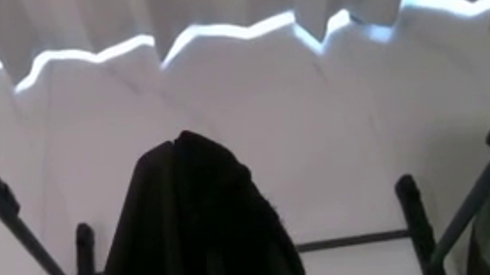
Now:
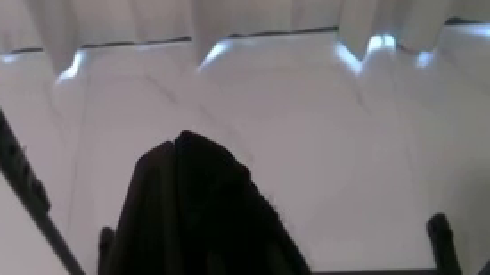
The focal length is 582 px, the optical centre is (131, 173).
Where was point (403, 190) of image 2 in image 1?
[369, 155]
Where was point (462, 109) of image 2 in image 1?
[418, 71]
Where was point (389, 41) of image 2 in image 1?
[346, 17]
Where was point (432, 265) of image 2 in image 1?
[403, 225]
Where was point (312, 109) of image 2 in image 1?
[274, 86]
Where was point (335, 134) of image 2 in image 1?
[299, 108]
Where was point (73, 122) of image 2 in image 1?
[39, 122]
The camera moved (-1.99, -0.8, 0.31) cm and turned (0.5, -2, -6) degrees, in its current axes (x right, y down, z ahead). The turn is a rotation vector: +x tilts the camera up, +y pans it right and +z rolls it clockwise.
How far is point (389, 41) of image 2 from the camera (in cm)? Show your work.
Same point in image 1: (346, 17)
Lens distortion: small
With the camera's turn undone = (346, 17) rotated by (-0.5, 2, 6) degrees = (384, 45)
Disparity in x = 384 - 389 = -5 px, too small to triangulate
Estimated depth ≈ 149.8 cm
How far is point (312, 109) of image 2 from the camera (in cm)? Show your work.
Same point in image 1: (274, 86)
Lens distortion: small
With the camera's turn undone = (274, 86) rotated by (-0.5, 2, 6) degrees = (304, 107)
Disparity in x = 304 - 312 = -8 px, too small to triangulate
Estimated depth ≈ 145.0 cm
